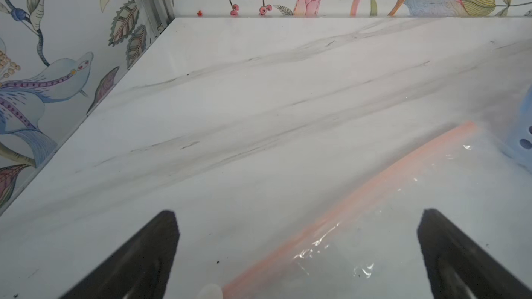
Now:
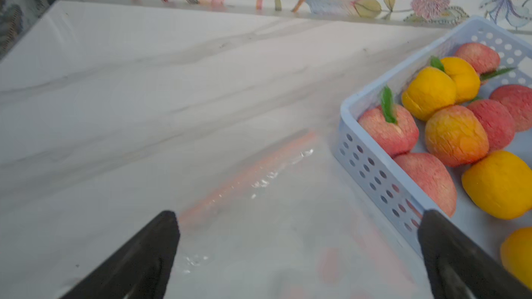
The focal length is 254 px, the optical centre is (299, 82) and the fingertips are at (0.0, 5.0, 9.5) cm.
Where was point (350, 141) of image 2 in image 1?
out of view
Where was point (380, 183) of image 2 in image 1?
out of view
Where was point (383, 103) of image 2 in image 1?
out of view
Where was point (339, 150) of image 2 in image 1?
[518, 141]
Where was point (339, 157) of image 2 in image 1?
[514, 152]
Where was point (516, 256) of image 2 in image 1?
out of view
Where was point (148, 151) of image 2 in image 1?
[276, 141]
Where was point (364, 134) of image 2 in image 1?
out of view
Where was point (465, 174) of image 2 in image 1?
out of view
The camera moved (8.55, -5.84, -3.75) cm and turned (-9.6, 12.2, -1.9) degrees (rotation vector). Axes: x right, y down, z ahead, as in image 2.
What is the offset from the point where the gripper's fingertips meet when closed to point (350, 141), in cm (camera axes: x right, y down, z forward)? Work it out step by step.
Same point in image 1: out of view, so can't triangulate
Estimated depth ≈ 25.8 cm
Right of the camera ≈ 5.2 cm
Down from the camera ≈ 5.7 cm
From the fingertips = (right, down, depth) - fingertips = (5.2, 5.7, 25.8) - (0.0, 5.0, 9.5) = (5.2, 0.7, 16.3) cm
Is that point where the fingertips would close? no
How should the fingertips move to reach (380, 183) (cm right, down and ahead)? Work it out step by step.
Same point in image 1: out of view, so can't triangulate
Estimated depth ≈ 24.3 cm
Right of the camera ≈ 7.7 cm
Down from the camera ≈ 9.1 cm
From the fingertips = (right, down, depth) - fingertips = (7.7, 9.1, 24.3) - (0.0, 5.0, 9.5) = (7.7, 4.1, 14.8) cm
Is that point where the fingertips would close? no
